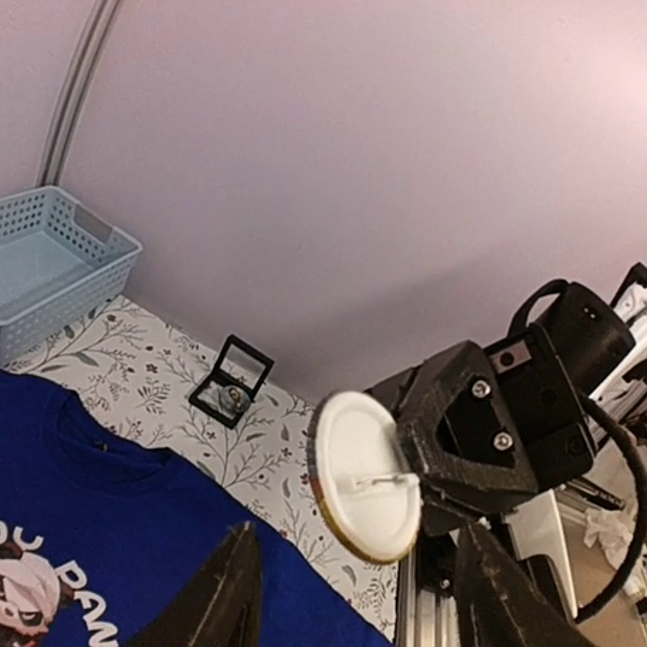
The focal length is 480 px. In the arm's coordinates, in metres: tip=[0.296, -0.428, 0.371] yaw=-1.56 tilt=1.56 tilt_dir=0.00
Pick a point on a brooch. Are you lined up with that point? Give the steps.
Brooch: pixel (365, 474)
Going straight down, the gripper lands at: (359, 544)
Gap right in the image ~ -0.003 m
Gap up in the image ~ 0.014 m
Image right, in the arm's axes = (cos(yaw), sin(yaw)) = (cos(-1.56), sin(-1.56)) = (0.011, -1.000)
Image up, in the arm's axes = (-sin(yaw), cos(yaw)) = (1.000, 0.011)
Move = gap right * image right + gap up * image up = -0.003 * (0.011, -1.000) + 0.014 * (1.000, 0.011) = (0.014, 0.003) m
Target = tip + move = (0.296, -0.428) + (0.014, 0.003) = (0.310, -0.425) m
Distance to move = sqrt(0.014**2 + 0.003**2) = 0.014 m
Lined up (within 0.02 m)? 0.014 < 0.02, so yes
